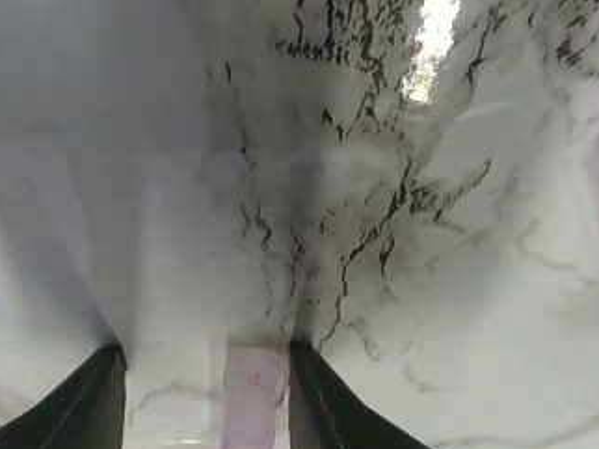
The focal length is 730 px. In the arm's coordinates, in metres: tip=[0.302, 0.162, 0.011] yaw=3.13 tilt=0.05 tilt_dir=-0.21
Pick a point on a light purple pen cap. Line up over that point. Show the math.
Light purple pen cap: at (252, 412)
Going straight down, the gripper lands at: (206, 361)
Gap right in the picture: about 0.009 m
Gap up in the picture: about -0.021 m
Picture right, in the arm's axes = (cos(yaw), sin(yaw)) = (cos(3.13), sin(3.13)) = (-1.000, 0.012)
Picture up, in the arm's axes = (-sin(yaw), cos(yaw)) = (-0.012, -1.000)
Move = gap right * picture right + gap up * picture up = 0.009 * (-1.000, 0.012) + (-0.021) * (-0.012, -1.000) = (-0.009, 0.021) m
New position = tip + move = (0.302, 0.162) + (-0.009, 0.021) = (0.293, 0.183) m
Distance to move = sqrt((-0.009)^2 + 0.021^2) = 0.023 m
Lined up before moving (within 0.02 m)? 0.023 >= 0.02, so no
